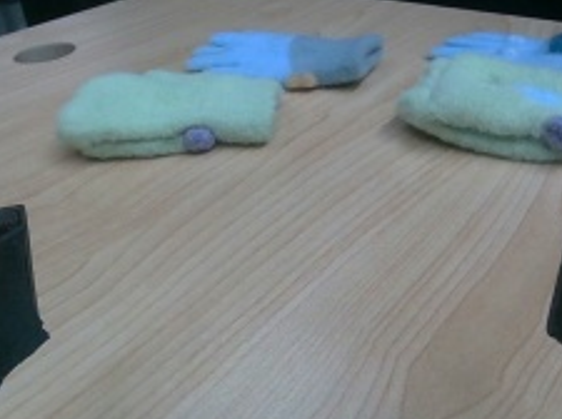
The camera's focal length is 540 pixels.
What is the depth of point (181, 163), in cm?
26.9
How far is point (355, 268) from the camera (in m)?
0.195
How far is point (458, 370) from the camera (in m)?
0.156
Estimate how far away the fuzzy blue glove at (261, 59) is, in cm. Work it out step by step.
True size ≈ 12.7 cm
Edges: (191, 58), (376, 63)
Size in the image = sqrt((376 - 191)^2 + (63 - 58)^2) = 185 px
Depth = focal length * true size / size in the image = 540 * 12.7 / 185 = 37.1 cm
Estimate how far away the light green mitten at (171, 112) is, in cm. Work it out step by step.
True size ≈ 10.9 cm
Edges: (58, 118), (275, 107)
Size in the image = sqrt((275 - 58)^2 + (118 - 107)^2) = 217 px
Depth = focal length * true size / size in the image = 540 * 10.9 / 217 = 27.1 cm
